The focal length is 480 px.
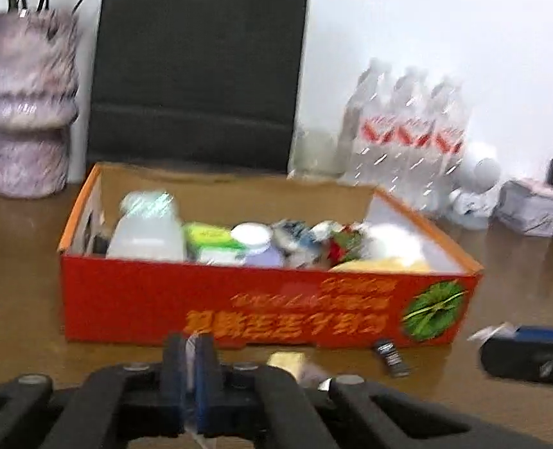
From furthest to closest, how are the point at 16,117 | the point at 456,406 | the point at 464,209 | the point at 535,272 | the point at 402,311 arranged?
the point at 464,209, the point at 535,272, the point at 16,117, the point at 402,311, the point at 456,406

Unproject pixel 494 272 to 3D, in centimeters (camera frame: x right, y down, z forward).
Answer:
(29.0, 6.1, 58.5)

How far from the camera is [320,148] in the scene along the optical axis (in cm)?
71.3

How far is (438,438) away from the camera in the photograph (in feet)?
0.235

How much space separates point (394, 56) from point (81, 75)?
463 mm

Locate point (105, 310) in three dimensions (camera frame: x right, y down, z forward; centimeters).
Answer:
(-11.4, 5.9, 30.7)

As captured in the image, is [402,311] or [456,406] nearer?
[456,406]

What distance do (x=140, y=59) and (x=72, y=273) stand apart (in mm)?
336

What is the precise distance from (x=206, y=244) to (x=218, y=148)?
0.176 m

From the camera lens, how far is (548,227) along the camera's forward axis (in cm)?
78.3

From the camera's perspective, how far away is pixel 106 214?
0.505 meters

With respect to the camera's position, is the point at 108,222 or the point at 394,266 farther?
the point at 108,222

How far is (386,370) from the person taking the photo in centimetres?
35.4

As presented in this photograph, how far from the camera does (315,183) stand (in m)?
0.557

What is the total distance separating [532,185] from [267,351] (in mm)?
670

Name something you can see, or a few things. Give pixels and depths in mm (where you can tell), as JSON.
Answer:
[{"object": "thin clear plastic wrapper", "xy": [205, 445]}, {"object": "orange-red cardboard box", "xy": [226, 304], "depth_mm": 326}, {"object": "black binder clip", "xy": [393, 355], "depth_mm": 363}, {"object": "black paper bag", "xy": [200, 66], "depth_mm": 550}, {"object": "small pale packet", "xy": [287, 361]}]

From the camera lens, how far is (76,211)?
35.2 centimetres

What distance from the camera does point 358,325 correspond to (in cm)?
36.2
